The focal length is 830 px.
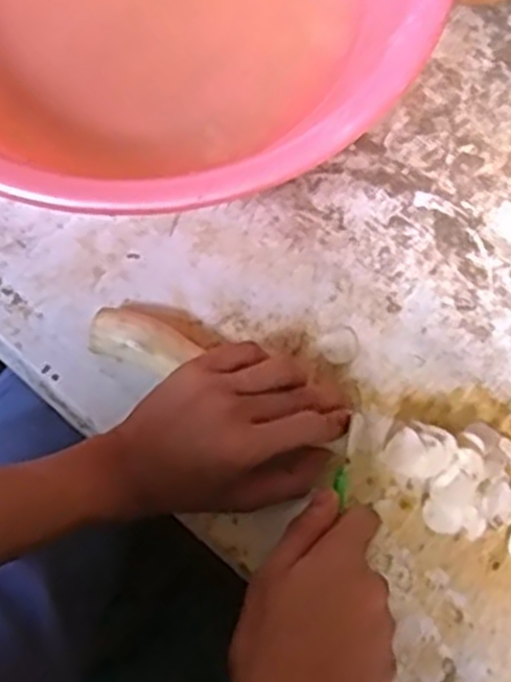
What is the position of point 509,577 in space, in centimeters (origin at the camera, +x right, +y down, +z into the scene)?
(15.3, 14.0, 52.7)

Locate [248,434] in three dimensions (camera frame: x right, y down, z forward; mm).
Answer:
(-4, 51, 473)

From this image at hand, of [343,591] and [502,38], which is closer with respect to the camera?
[343,591]

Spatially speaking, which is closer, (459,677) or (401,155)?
(459,677)

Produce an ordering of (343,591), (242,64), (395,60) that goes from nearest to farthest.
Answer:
1. (343,591)
2. (395,60)
3. (242,64)

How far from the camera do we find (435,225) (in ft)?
1.914

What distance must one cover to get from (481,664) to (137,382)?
26.5cm

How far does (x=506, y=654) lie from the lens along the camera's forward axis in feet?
1.705

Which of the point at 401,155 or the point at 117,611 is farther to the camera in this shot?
the point at 117,611

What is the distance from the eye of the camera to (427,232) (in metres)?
0.581

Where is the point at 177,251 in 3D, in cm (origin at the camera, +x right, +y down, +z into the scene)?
(-5.4, -6.3, 57.0)

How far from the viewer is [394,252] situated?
0.577 meters

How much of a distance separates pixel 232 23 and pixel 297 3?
5.0 cm

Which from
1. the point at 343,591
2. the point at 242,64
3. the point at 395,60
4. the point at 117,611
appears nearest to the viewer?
the point at 343,591

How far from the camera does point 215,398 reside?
19.08 inches

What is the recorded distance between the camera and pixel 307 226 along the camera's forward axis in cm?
57.8

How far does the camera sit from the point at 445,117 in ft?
1.981

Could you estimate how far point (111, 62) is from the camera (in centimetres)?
59.3

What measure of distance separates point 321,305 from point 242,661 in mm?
232

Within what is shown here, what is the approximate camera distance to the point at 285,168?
0.472 meters

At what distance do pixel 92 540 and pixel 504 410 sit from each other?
28.3 cm

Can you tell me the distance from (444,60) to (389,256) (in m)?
0.166

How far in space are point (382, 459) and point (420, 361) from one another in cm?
6.9
